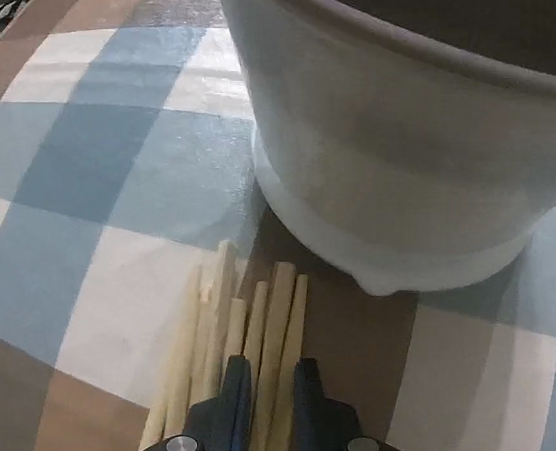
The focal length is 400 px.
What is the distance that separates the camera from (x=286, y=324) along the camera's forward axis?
0.114 meters

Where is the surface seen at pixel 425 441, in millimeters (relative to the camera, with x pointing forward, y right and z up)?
(97, 44, -61)

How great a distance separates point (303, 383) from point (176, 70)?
0.135 m

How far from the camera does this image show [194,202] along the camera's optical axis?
5.17 inches

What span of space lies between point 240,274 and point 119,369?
0.049 metres

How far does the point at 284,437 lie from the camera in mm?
99

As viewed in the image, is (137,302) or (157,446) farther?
(137,302)

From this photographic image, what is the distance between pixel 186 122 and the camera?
0.480ft

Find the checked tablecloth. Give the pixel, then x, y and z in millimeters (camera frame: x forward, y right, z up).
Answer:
(110, 131), at (147, -67, 39)

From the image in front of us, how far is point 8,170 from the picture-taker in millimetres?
144

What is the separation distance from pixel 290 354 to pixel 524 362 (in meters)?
0.076

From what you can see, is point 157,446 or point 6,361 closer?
point 157,446

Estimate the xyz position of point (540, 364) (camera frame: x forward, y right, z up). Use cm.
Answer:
(10.3, 8.6, -4.3)

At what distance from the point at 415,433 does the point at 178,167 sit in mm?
118

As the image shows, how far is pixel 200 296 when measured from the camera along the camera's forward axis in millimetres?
118

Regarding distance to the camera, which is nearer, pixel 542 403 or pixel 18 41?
pixel 542 403

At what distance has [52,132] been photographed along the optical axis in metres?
0.151

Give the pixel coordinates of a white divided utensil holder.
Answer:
(424, 157)

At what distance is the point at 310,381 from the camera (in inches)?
3.96
